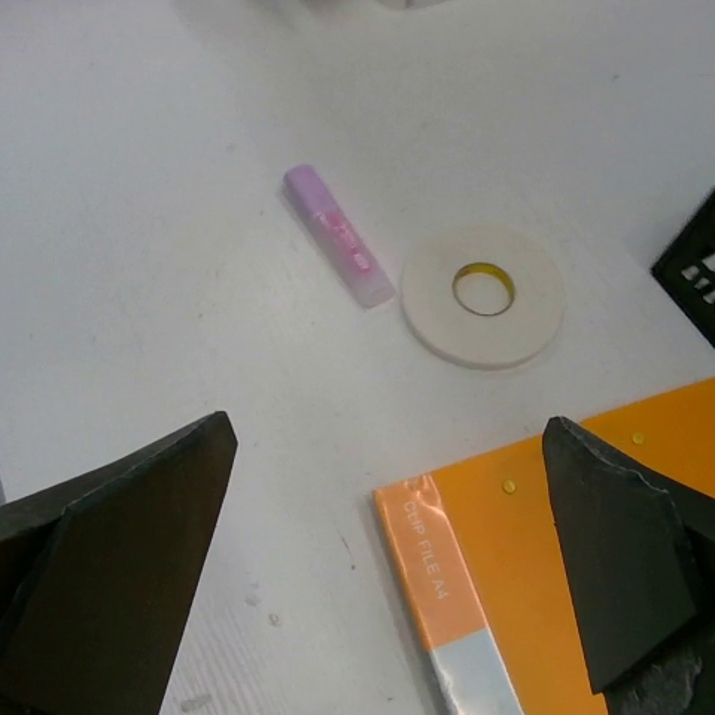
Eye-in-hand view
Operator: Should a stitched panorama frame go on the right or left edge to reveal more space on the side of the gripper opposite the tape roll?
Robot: left
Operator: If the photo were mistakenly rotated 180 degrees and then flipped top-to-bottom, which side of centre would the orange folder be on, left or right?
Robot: left
